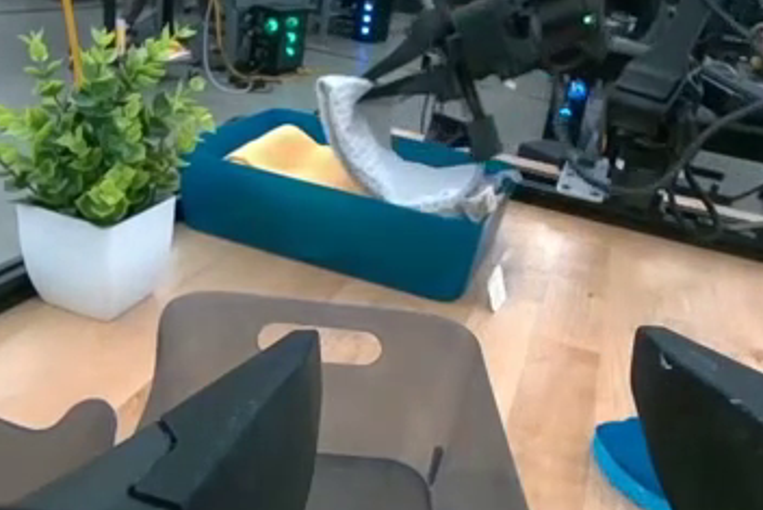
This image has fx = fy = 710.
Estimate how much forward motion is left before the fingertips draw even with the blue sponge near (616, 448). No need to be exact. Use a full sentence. The gripper's remaining advance to be level with the blue sponge near (616, 448) is 22 centimetres.
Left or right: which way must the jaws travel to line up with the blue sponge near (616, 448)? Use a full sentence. To grasp the blue sponge near (616, 448), the jaws have to slide right.
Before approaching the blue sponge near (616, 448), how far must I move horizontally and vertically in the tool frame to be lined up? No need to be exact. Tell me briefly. Go 10 centimetres to the right and 18 centimetres down.
